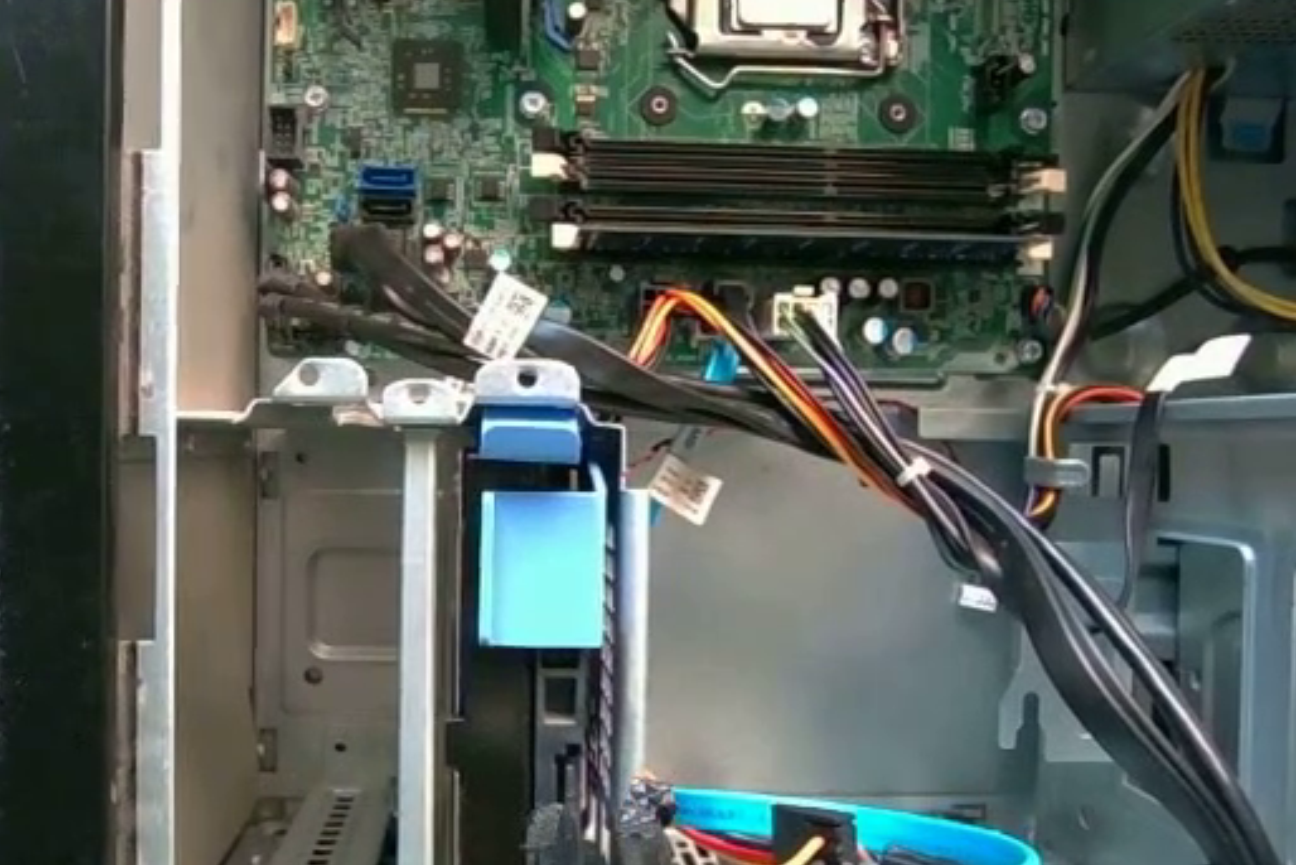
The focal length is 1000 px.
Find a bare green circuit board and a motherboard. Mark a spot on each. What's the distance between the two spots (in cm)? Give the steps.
Bare green circuit board: at (387, 69), depth ≈ 30.3 cm
Motherboard: at (603, 69), depth ≈ 30.6 cm
Gap across the image ≈ 6.6 cm
Depth gap = 30.6 − 30.3 = 0.3 cm
Total distance = √(gap across the image² + depth gap²) = √(6.6² + 0.3²) = 6.6 cm
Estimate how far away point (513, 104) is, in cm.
30.5
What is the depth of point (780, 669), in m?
0.331
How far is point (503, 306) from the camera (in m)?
0.234
